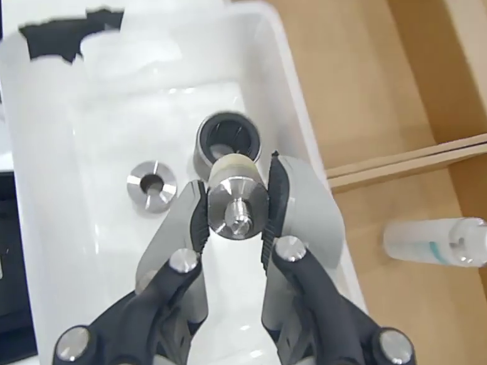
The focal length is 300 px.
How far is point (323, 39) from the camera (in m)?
0.34
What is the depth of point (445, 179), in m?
0.34
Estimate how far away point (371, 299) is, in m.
0.30
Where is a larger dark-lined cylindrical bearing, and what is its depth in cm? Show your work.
Pixel: (225, 132)
Opposite edges: (194, 153), (256, 128)
Size in the image = √((256 - 194)² + (153 - 128)²) = 67 px
True size ≈ 5.2 cm
Distance from the camera = focal length × true size / size in the image = 300 × 5.2 / 67 = 23.3 cm
